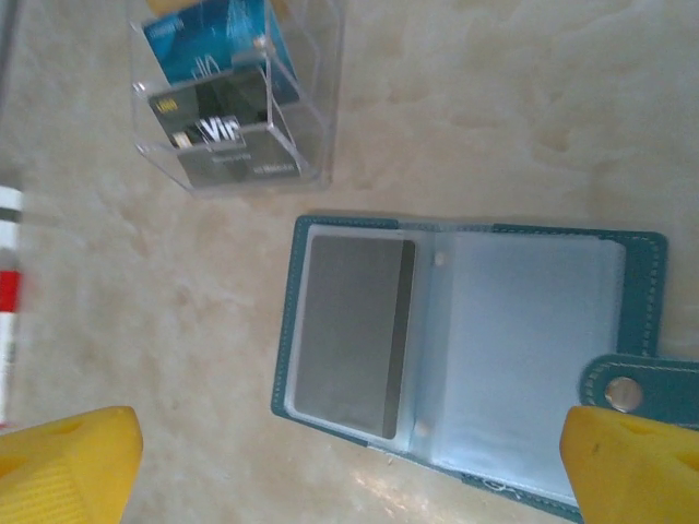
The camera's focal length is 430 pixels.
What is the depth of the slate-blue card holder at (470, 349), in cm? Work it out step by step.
True span ≈ 10.4 cm
Edge pixels: (480, 487), (496, 224)
Span in pixels = sqrt((496 - 480)^2 + (487 - 224)^2) = 263 px
Distance = focal length * true span / span in pixels = 430 * 10.4 / 263 = 17.0 cm
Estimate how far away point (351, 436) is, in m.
0.192
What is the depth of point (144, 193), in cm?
30.9
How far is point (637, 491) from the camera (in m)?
0.070
